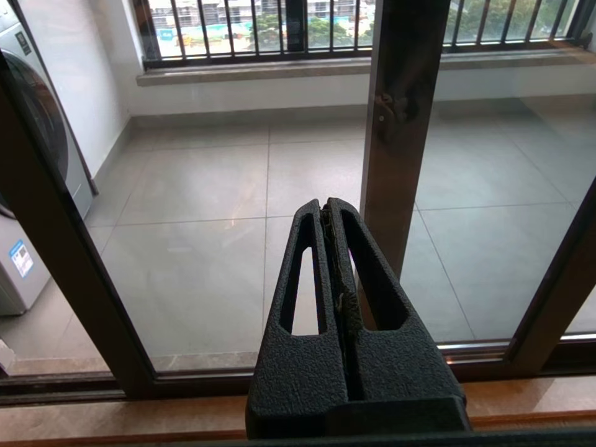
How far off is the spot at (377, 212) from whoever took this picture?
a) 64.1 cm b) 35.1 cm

a

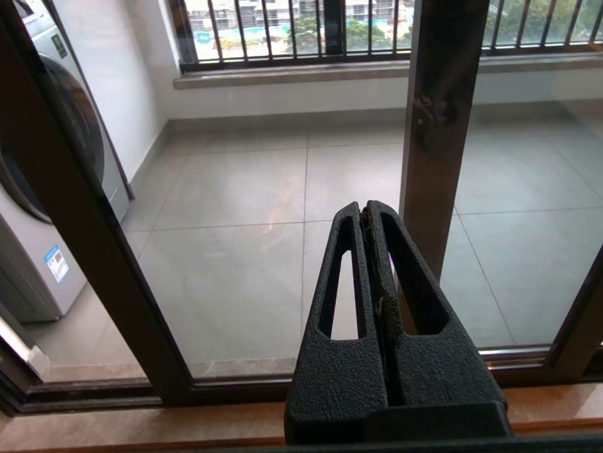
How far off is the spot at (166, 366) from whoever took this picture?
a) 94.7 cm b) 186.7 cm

a

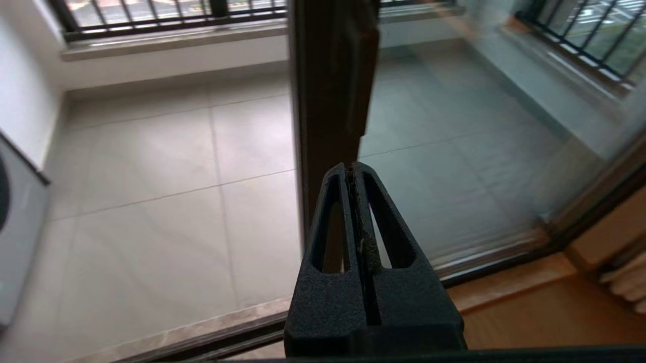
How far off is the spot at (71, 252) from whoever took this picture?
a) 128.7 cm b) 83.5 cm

a

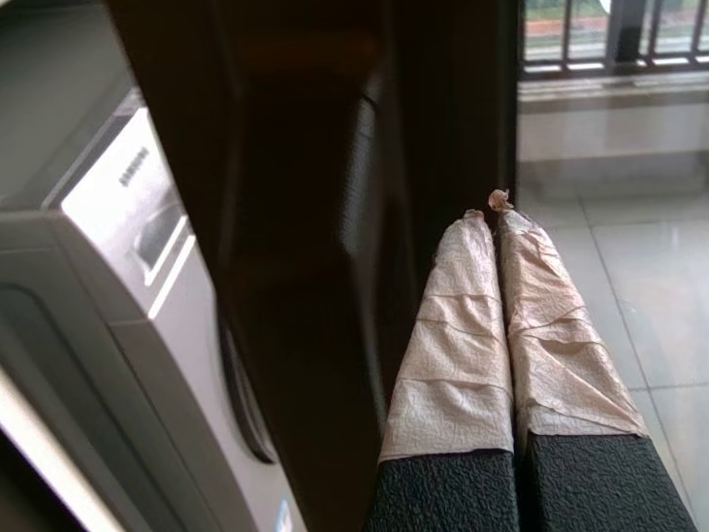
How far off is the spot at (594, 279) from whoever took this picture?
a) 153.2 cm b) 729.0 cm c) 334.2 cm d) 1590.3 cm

a

